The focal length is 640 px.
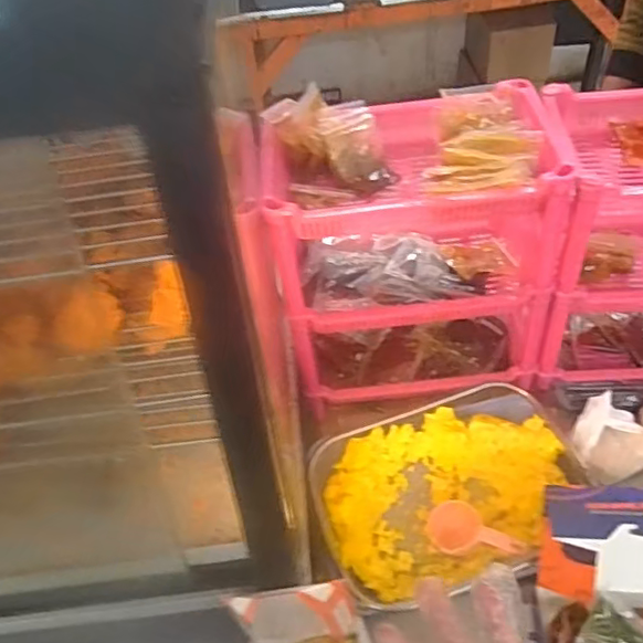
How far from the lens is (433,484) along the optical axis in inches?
30.24

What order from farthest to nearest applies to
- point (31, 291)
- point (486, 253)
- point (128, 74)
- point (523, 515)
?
point (486, 253)
point (523, 515)
point (31, 291)
point (128, 74)

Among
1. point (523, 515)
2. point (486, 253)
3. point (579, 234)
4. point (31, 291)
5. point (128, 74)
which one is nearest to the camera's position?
point (128, 74)

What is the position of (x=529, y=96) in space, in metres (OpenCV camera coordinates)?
(0.225, -0.243, 0.692)

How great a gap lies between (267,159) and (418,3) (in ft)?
5.143

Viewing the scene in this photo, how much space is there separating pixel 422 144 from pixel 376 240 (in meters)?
0.147

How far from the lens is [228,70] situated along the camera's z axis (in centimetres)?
194.7

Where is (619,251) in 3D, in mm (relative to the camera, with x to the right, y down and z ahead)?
(357, -84, 767)

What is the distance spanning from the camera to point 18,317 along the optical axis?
1.811ft

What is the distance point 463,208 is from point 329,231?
0.434 feet

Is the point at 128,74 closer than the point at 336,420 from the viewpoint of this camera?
Yes

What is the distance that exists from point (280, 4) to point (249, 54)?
0.558 ft

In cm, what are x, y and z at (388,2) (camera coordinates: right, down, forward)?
(20.0, -95.0, 191.8)

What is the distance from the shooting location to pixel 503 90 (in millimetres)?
712

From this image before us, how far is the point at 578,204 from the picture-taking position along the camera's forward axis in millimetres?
627

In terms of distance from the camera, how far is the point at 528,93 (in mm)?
694

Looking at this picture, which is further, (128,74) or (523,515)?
(523,515)

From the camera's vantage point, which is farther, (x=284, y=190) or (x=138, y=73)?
(x=284, y=190)

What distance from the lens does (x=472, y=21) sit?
2.651 m

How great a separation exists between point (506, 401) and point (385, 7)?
1509 millimetres

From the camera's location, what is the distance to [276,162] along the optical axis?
666 millimetres

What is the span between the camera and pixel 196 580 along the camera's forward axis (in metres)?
0.601

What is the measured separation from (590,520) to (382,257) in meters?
0.379
